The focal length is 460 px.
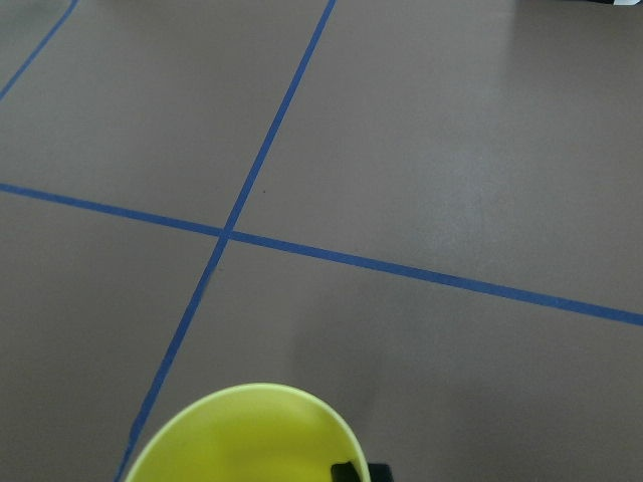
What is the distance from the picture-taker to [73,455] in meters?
0.38

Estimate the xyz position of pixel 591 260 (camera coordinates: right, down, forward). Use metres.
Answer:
(0.236, 0.019, 0.405)

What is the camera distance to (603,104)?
0.48m

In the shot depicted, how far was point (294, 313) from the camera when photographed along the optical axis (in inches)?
16.44

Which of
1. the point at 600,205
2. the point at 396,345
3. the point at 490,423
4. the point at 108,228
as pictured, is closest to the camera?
the point at 490,423

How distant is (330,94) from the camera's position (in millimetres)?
543

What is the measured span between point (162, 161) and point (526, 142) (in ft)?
1.30

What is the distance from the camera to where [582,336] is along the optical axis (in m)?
0.38

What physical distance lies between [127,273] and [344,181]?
23.7 cm

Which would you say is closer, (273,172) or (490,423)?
(490,423)

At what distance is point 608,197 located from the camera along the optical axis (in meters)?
0.43

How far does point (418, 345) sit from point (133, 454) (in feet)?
0.82

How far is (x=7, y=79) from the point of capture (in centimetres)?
63.9

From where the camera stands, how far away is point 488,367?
0.37 metres

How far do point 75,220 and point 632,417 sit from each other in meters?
0.55

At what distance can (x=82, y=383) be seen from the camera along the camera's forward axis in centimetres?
41.2

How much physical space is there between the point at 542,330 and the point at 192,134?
1.377 feet

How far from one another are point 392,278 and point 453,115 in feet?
0.67

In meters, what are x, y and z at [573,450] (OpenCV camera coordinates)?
(0.184, 0.154, 0.337)

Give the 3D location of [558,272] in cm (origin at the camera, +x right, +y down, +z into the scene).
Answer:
(20.6, 2.9, 40.4)

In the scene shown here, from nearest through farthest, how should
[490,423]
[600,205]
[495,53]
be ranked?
1. [490,423]
2. [600,205]
3. [495,53]

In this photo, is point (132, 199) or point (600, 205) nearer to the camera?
point (600, 205)

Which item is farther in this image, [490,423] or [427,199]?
[427,199]
